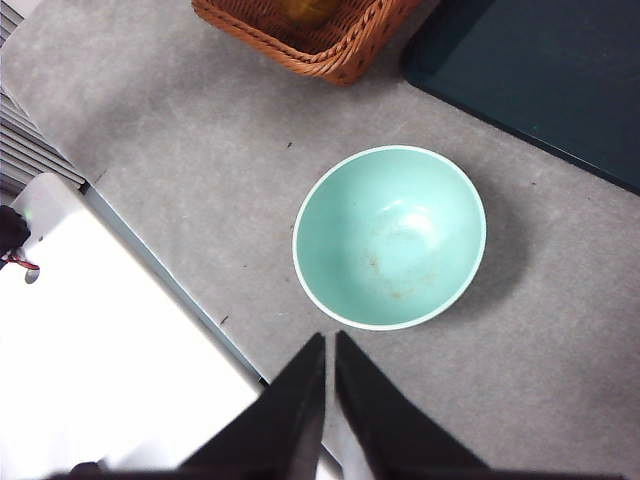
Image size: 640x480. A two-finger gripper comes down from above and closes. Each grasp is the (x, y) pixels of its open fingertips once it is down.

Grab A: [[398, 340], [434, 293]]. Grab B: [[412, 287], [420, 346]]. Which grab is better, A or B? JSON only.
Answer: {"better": "B", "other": "too_narrow"}

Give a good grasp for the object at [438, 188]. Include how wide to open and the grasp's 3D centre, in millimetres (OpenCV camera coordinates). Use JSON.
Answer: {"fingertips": [[280, 236], [386, 227]], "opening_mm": 82, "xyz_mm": [3, -5, 328]}

